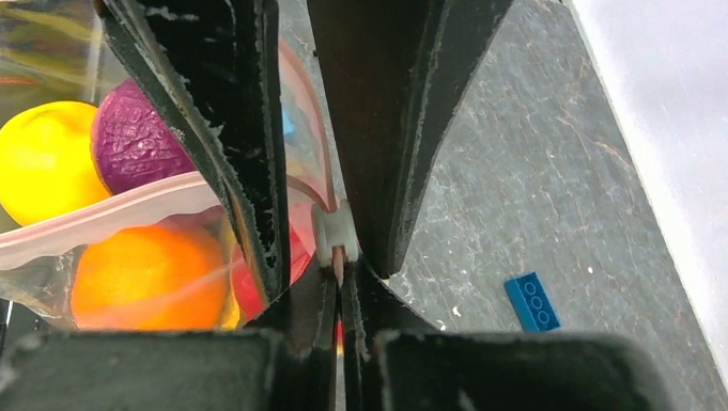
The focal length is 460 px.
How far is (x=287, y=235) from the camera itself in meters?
0.097

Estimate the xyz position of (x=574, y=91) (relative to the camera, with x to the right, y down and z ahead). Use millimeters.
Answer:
(317, -173, 705)

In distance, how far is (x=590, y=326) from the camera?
0.539 meters

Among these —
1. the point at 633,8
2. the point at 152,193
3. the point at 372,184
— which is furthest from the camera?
the point at 633,8

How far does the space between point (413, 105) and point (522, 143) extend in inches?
22.76

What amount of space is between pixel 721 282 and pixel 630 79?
319 millimetres

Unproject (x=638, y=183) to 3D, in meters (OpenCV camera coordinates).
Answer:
(0.391, -0.032, 0.671)

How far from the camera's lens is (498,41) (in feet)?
2.270

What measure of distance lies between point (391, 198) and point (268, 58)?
0.043 metres

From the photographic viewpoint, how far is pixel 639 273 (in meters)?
0.600

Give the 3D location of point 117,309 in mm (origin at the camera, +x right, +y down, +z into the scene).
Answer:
(-106, 45, 194)

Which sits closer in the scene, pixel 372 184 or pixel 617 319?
pixel 372 184

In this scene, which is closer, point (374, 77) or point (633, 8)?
point (374, 77)

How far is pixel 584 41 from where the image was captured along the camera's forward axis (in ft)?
2.528

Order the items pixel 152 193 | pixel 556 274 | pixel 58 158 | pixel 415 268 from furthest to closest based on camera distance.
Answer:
pixel 556 274 > pixel 415 268 > pixel 58 158 > pixel 152 193

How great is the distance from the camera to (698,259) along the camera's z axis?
24.72 inches

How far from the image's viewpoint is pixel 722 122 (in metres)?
0.609

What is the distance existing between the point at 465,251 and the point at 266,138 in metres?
0.468

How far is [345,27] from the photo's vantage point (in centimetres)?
9.7

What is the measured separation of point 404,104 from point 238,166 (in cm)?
3.1

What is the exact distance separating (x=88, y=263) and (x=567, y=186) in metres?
0.577

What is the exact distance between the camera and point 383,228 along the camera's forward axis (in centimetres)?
10.6

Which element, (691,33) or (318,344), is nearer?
(318,344)
